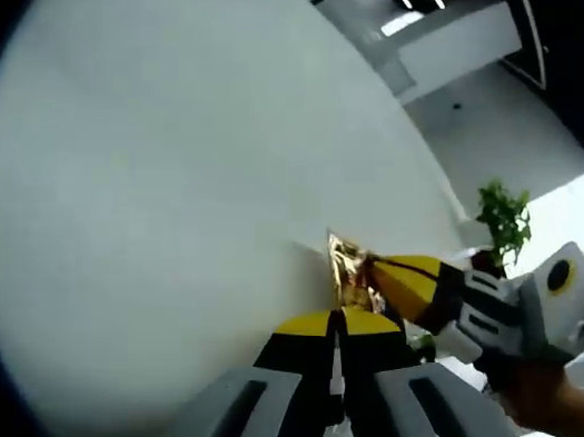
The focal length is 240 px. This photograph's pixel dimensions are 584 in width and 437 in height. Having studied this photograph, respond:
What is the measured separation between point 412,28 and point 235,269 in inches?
116.61

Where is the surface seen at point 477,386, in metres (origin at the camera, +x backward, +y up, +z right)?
(-0.343, -0.451, 0.448)

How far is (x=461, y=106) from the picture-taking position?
220.0 cm

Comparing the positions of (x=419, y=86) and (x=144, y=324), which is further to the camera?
(x=419, y=86)

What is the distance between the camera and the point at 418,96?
222.8 cm

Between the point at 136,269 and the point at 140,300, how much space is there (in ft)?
0.040

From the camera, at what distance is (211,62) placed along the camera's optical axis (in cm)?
14.5

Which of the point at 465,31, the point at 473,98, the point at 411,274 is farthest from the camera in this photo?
the point at 473,98

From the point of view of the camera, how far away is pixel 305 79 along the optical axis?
0.248 meters

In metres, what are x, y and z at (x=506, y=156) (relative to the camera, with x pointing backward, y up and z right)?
(-1.671, 0.662, 2.262)

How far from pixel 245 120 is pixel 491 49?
304.6 cm

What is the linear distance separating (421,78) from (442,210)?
232.4 centimetres

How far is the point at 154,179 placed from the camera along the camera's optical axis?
0.095m

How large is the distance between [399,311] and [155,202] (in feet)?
0.507

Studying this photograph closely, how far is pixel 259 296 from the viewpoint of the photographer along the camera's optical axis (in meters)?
0.112

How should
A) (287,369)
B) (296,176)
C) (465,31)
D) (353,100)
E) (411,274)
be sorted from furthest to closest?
(465,31)
(353,100)
(296,176)
(411,274)
(287,369)

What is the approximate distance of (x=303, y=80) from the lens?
0.795 ft

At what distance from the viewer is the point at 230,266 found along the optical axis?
0.108 metres

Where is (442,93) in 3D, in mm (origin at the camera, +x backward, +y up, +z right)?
(-2439, 1742, 2017)

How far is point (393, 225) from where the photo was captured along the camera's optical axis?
0.260m

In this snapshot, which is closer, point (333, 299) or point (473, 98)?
point (333, 299)

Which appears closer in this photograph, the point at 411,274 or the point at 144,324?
the point at 144,324

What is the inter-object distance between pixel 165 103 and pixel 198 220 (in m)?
0.071
